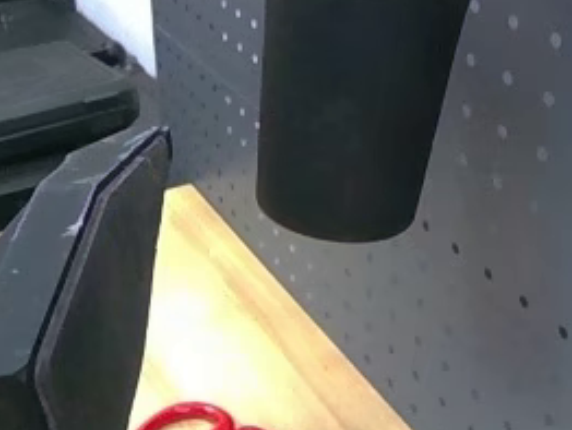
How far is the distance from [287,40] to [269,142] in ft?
0.136

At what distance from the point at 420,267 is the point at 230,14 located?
242 mm

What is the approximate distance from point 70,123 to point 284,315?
20.95 inches

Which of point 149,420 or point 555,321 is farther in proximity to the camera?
point 149,420

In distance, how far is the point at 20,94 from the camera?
103.8cm

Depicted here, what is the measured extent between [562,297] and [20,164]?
2.579ft

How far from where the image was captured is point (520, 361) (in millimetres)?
392

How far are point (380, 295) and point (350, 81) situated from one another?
0.756ft

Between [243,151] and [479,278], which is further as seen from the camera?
[243,151]

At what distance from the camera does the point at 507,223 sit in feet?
1.230

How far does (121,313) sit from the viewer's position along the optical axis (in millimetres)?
107

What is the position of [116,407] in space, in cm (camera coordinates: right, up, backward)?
(-1.9, -2.2, -10.5)

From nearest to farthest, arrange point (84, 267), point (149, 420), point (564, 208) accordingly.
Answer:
point (84, 267) → point (564, 208) → point (149, 420)

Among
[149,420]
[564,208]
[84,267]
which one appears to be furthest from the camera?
[149,420]

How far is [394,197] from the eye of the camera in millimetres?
309

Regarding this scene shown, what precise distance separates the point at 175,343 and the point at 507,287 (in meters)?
0.261

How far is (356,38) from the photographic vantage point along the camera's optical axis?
275mm

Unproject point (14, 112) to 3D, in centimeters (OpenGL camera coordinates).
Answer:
(-30.5, 11.8, -99.4)

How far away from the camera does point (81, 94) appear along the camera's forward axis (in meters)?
1.036

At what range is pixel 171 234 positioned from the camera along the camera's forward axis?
69.3cm

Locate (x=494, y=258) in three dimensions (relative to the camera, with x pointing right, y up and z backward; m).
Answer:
(0.095, -0.019, -0.390)

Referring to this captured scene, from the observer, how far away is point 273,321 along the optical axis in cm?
59.4
